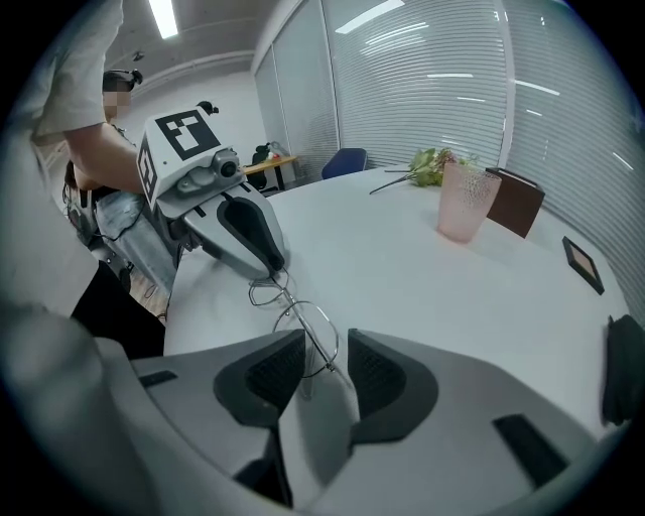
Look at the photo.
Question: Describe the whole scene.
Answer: A hand-held gripper with dark pads reaches over a white table, and a second gripper with a black-and-white marker on it is held by a person on the left. Thin metal wire loops are between the two grippers, and the table also holds a cup, some greenery, a brown box-like object and a small dark frame. Behind the table are large windows or panels with blinds, and other equipment stands in the room.

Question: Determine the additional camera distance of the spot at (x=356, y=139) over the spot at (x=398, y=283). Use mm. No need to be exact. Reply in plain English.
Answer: The spot at (x=356, y=139) is farther by 769 millimetres.

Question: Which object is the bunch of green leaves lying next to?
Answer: The leaves are next to the pink textured cup on the white table.

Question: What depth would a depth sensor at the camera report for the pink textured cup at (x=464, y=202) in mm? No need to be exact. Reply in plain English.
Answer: It's 144 millimetres away.

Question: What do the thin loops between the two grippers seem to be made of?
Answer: They seem to be made of metal wire.

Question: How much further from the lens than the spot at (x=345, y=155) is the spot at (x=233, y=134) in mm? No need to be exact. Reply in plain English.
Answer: That's about 1041 millimetres.

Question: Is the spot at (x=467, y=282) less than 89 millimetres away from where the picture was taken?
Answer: No

